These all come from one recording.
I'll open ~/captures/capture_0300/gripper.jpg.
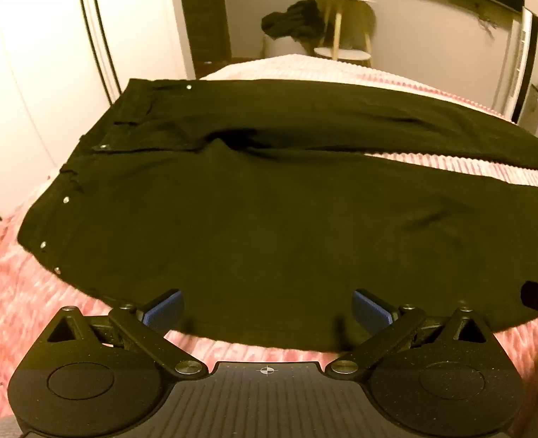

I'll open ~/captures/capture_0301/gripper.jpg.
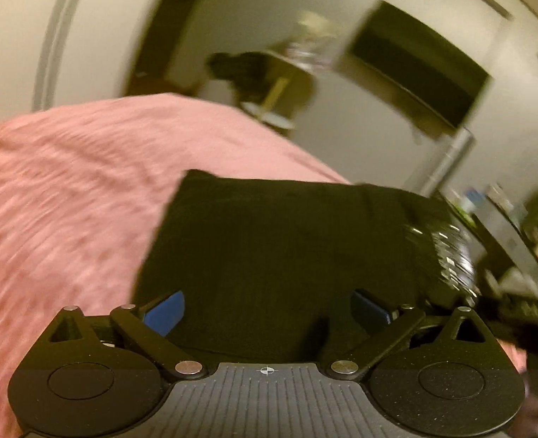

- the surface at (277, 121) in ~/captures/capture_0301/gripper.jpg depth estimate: 182.5cm.
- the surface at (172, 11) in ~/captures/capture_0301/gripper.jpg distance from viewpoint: 197.4cm.
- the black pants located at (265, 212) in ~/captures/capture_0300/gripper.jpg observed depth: 24.7cm.
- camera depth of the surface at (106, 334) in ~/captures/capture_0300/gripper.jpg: 7.8cm.
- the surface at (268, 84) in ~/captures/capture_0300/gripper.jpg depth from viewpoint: 43.8cm.
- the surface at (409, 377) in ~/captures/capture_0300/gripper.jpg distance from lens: 5.1cm.
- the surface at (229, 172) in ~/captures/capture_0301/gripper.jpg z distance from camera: 43.2cm.
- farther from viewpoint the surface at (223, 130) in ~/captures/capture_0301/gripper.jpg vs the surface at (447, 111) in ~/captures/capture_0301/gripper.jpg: The surface at (447, 111) in ~/captures/capture_0301/gripper.jpg.
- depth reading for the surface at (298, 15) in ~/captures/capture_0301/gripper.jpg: 166.3cm.
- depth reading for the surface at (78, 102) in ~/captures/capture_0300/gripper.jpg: 93.7cm.
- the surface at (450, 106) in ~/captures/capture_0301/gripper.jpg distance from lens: 143.4cm.
